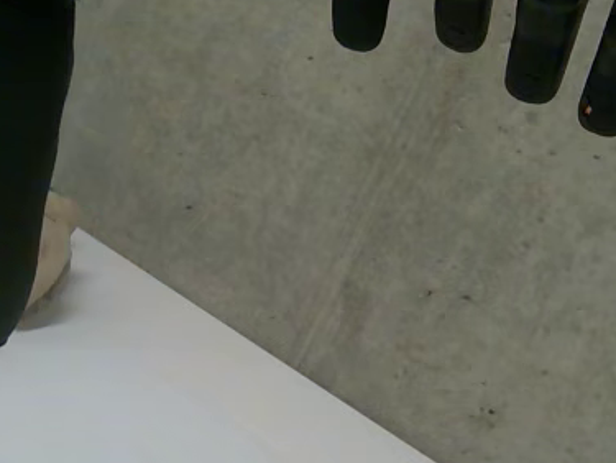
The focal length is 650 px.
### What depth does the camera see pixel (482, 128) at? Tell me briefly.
Roughly 641 millimetres from the viewpoint.

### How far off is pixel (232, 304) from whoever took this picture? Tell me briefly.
Roughly 768 millimetres.

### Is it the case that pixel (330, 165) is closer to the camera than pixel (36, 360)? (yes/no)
no

